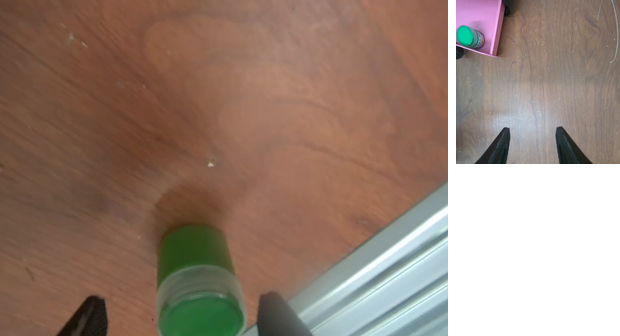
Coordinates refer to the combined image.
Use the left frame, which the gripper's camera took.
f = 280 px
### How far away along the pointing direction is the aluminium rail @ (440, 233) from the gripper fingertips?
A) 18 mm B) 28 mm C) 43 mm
C

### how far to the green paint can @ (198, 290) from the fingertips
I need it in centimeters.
0.7 cm.

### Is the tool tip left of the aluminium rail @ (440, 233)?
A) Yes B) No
A

